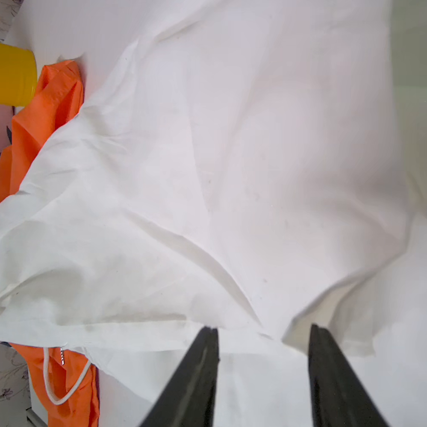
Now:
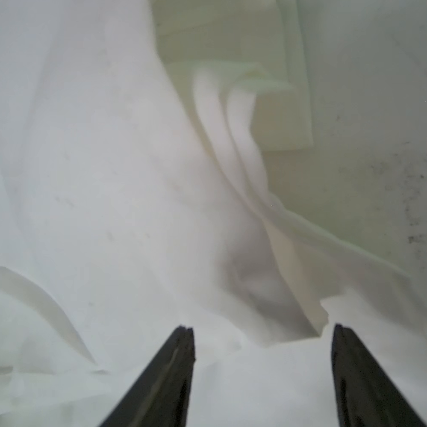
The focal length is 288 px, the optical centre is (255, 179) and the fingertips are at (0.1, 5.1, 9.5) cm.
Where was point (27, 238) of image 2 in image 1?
[208, 218]
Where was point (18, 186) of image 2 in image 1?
[212, 177]
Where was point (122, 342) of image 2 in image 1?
[283, 317]
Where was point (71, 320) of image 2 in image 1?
[241, 288]
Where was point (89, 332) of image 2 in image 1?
[260, 302]
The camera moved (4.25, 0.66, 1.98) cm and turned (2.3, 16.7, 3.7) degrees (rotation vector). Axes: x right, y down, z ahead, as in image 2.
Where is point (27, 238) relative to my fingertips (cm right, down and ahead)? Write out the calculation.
In image 1: (208, 218)
Lens distortion: small
Without the rotation = (208, 218) rotated by (-2.3, -16.7, -3.7) degrees = (118, 240)
Shift in x = 118 - 27 = 91 px
Pixels from centre = 118 - 255 = -137 px
Depth = (focal length × move right - pixels from centre × move ahead) / shift = (288 × 4.25 - (-137) × 1.98) / 91 = (1224 - (-271.26)) / 91 = 1495.26 / 91 = 16.4 cm
Right of the camera ≈ -13.1 cm
Down from the camera ≈ 3.1 cm
From the fingertips = (right, down, depth) - fingertips = (-13.1, 3.1, 16.4) - (0.1, 5.1, 9.5) = (-13.2, -2.0, 6.9) cm
Would closing now pinch that exact spot? no
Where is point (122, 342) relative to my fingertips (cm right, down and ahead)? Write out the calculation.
In image 1: (283, 317)
Lens distortion: small
Without the rotation = (283, 317) rotated by (-2.3, -16.7, -3.7) degrees = (208, 334)
Shift in x = 208 - 122 = 86 px
Pixels from centre = 208 - 255 = -47 px
Depth = (focal length × move right - pixels from centre × move ahead) / shift = (288 × 4.25 - (-47) × 1.98) / 86 = (1224 - (-93.06)) / 86 = 1317.06 / 86 = 15.3 cm
Right of the camera ≈ -7.0 cm
Down from the camera ≈ 8.1 cm
From the fingertips = (right, down, depth) - fingertips = (-7.0, 8.1, 15.3) - (0.1, 5.1, 9.5) = (-7.1, 3.0, 5.8) cm
Would closing now pinch that exact spot? no
